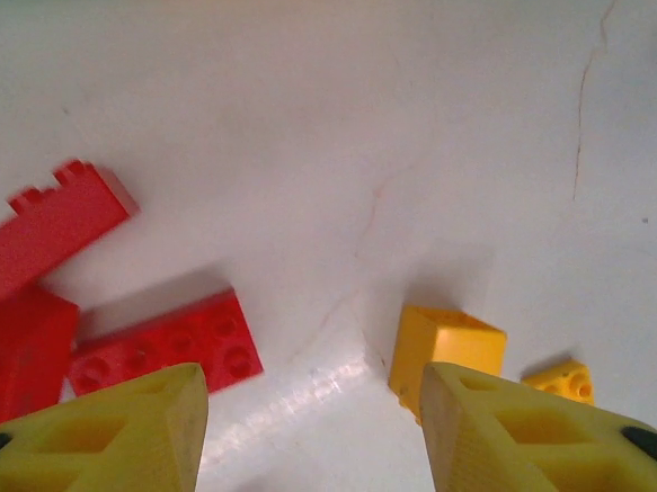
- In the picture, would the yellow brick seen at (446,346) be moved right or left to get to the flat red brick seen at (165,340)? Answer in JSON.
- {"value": "left"}
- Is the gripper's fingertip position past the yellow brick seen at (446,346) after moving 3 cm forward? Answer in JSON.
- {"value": false}
